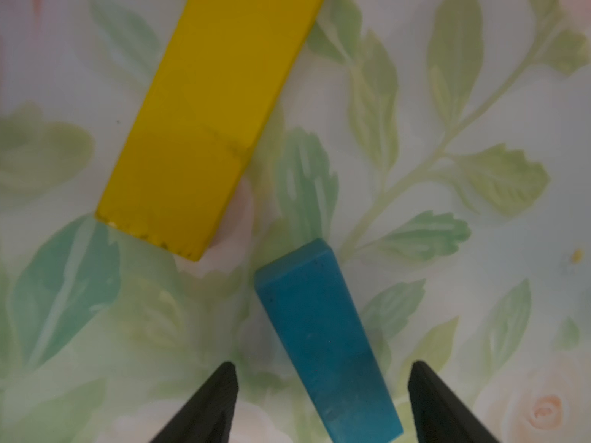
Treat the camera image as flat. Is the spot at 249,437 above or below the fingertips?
Below
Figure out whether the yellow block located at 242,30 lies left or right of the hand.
Left
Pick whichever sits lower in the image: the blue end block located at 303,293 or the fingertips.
The fingertips
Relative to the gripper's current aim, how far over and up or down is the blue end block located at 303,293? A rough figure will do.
Left by 1cm and up by 3cm
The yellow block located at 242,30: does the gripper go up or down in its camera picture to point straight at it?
Up
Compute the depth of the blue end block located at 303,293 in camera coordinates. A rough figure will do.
9cm
